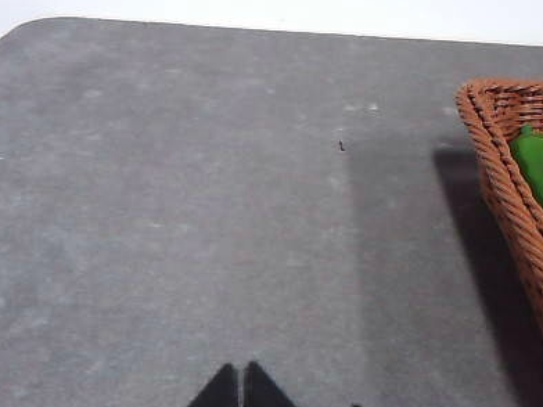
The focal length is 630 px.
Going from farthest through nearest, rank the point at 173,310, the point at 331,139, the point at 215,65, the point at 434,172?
the point at 215,65, the point at 331,139, the point at 434,172, the point at 173,310

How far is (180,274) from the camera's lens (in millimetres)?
329

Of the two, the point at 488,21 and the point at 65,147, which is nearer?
the point at 65,147

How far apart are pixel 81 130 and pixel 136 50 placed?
7.87 inches

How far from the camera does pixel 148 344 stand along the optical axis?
0.929 feet

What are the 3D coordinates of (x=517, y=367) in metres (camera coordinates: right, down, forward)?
(0.110, 0.074, 0.287)

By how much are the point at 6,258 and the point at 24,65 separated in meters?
0.318

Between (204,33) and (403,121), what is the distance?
11.26 inches

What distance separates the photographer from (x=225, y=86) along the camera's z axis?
56.5cm

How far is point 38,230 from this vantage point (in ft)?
1.164

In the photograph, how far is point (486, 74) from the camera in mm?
625

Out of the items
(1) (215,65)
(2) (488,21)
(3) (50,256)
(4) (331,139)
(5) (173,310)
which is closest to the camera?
(5) (173,310)

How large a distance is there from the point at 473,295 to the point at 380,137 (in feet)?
0.615

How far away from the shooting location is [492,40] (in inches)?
28.21

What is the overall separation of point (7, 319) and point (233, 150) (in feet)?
0.704

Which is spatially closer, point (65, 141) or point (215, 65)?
point (65, 141)

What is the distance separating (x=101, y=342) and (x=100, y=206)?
119 millimetres

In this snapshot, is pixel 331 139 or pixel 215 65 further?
pixel 215 65

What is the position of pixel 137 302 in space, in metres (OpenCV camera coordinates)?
(-0.066, 0.049, 0.307)

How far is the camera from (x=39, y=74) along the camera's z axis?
0.572m

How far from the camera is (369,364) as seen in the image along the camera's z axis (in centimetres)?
28.2

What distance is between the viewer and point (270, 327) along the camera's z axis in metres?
0.298

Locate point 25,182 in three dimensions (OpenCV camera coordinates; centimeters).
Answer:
(-15.8, -1.4, 40.0)
